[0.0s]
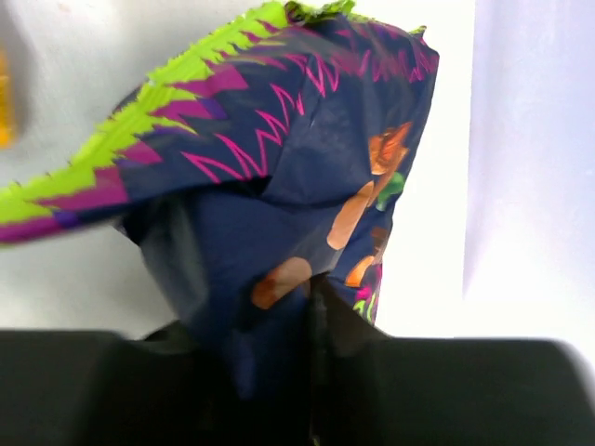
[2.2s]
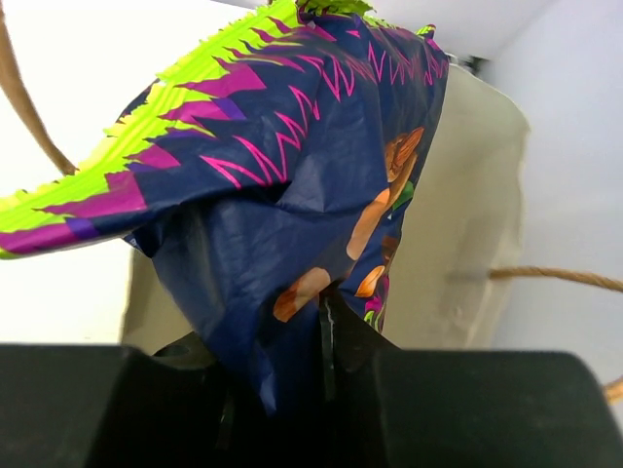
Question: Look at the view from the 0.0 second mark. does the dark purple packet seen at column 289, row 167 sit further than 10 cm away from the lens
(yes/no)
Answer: No

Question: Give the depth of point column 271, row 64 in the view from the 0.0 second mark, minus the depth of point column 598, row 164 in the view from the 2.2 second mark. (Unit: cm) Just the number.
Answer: -27

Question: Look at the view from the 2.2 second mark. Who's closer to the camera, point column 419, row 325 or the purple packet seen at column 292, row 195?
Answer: purple packet seen at column 292, row 195

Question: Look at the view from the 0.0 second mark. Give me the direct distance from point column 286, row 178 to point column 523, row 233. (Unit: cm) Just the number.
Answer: 28

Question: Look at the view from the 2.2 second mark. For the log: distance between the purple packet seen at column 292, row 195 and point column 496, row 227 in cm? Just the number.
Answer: 43

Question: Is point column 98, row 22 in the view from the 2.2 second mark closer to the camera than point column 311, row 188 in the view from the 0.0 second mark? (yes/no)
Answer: No

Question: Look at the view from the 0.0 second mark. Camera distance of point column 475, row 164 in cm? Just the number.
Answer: 29

